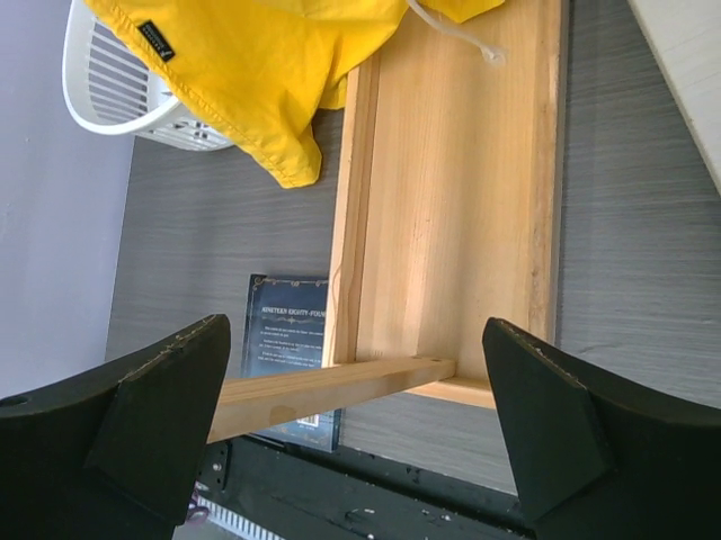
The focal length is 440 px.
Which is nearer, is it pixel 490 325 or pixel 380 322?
pixel 490 325

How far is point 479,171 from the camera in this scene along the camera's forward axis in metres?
0.480

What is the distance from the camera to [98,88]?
72.4cm

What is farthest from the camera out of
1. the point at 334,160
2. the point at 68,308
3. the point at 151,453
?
the point at 68,308

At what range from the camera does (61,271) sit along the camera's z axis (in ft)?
2.565

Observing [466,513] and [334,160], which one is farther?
[334,160]

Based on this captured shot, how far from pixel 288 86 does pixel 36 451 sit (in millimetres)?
525

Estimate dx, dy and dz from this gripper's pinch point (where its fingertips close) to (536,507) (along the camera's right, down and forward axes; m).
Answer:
(0.044, 0.038, -0.047)

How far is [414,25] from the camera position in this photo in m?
0.545

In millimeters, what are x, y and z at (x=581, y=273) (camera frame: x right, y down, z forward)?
(210, 4, 419)

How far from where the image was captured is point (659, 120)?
39.9cm

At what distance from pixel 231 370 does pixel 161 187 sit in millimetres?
371

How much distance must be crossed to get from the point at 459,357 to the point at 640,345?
0.167m

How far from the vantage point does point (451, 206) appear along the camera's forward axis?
0.492m

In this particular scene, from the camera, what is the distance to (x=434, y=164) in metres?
0.509

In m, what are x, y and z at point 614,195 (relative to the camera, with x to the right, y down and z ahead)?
(0.238, -0.070, 0.412)

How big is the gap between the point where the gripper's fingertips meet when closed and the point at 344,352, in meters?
0.371

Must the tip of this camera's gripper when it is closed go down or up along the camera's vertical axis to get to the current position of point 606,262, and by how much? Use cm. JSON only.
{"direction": "up", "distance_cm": 2.4}

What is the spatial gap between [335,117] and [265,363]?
34.4 cm

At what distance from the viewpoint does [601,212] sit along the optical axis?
0.416 meters

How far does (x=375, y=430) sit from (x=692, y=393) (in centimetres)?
31.1

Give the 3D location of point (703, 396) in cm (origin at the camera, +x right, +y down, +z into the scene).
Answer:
(28.3, 10.5, 36.1)

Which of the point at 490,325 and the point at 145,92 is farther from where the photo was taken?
the point at 145,92

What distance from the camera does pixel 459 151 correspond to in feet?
1.623

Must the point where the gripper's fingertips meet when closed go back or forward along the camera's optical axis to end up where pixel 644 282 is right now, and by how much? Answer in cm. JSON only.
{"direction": "forward", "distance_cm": 24.2}

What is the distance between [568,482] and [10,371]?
0.902m

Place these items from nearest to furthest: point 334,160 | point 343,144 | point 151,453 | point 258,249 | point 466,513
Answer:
point 151,453 → point 466,513 → point 343,144 → point 334,160 → point 258,249
